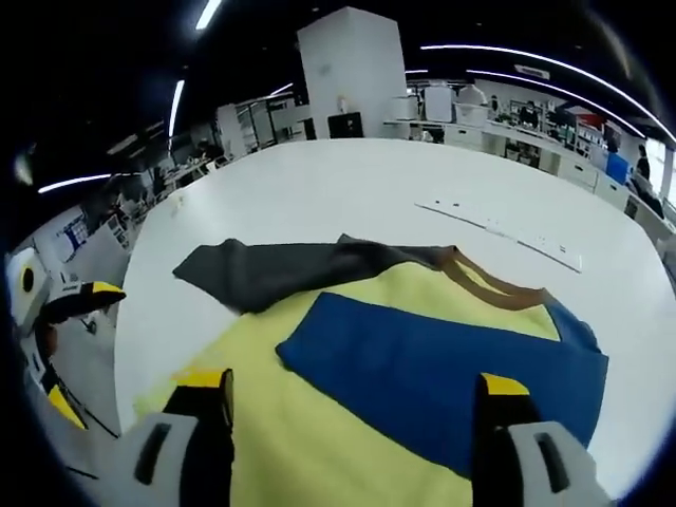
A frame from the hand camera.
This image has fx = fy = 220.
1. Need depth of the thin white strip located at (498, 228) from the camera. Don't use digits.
Twenty-eight centimetres.
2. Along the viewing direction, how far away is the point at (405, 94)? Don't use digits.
Two hundred twenty-one centimetres.
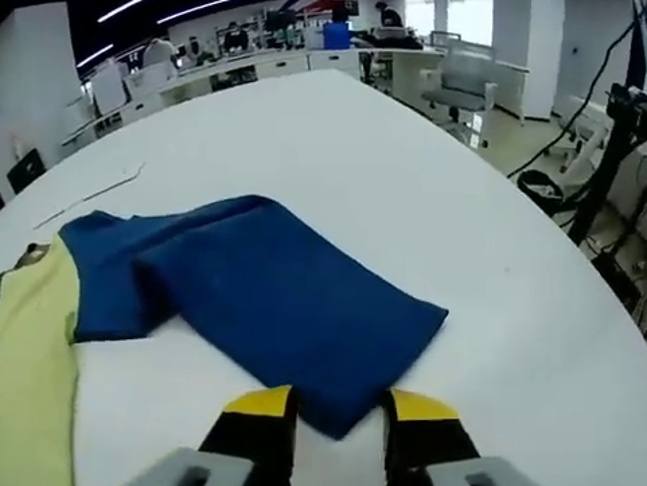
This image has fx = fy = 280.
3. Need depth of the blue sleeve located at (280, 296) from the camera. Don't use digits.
Sixteen centimetres.
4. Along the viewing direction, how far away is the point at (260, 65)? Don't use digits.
One hundred seventy-six centimetres.
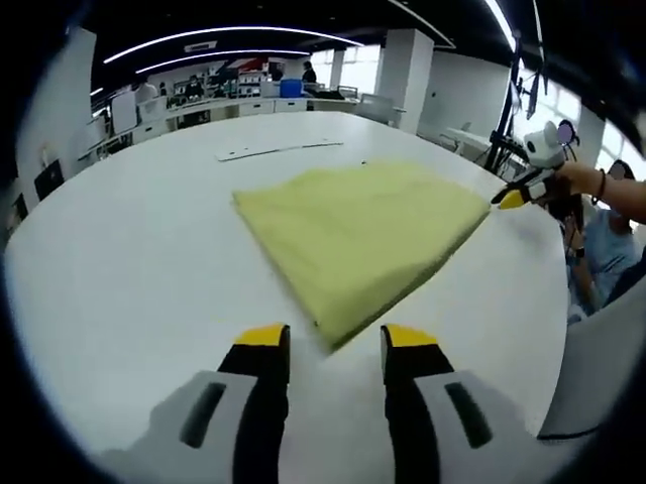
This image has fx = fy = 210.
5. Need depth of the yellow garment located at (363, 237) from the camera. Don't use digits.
Twenty-one centimetres.
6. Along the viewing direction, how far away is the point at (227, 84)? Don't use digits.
Three hundred eighty-nine centimetres.
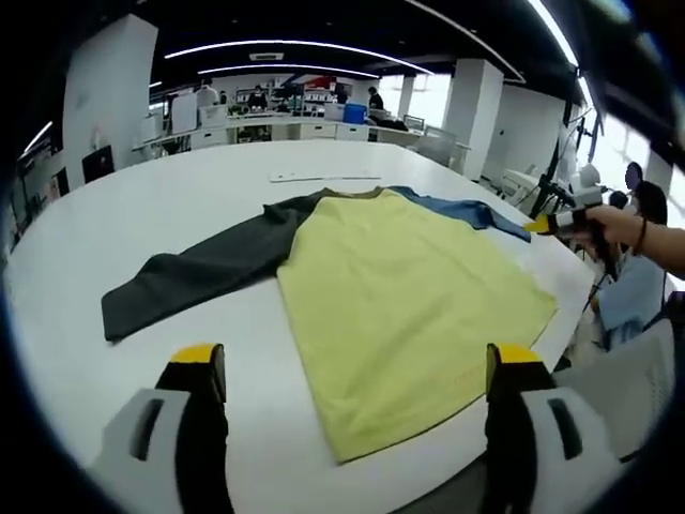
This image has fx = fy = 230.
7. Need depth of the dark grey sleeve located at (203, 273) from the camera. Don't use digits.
Twenty-two centimetres.
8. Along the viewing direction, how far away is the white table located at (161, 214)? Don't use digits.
Thirty-three centimetres.
